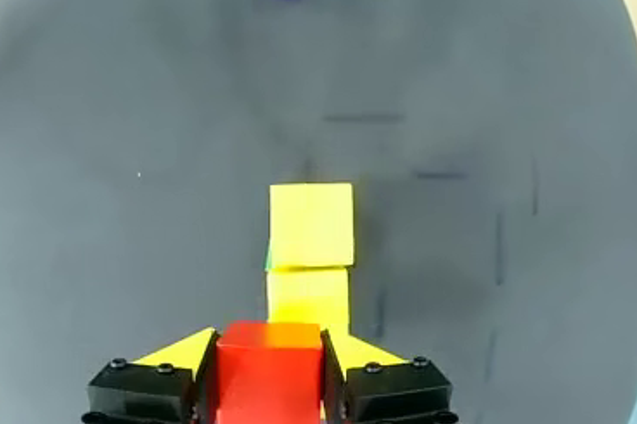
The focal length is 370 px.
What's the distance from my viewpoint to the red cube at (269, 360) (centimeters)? 9.1 cm
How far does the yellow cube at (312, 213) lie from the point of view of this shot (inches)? 5.1 in
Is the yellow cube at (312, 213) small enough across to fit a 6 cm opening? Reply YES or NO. YES
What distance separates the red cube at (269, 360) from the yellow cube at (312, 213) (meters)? 0.056 m
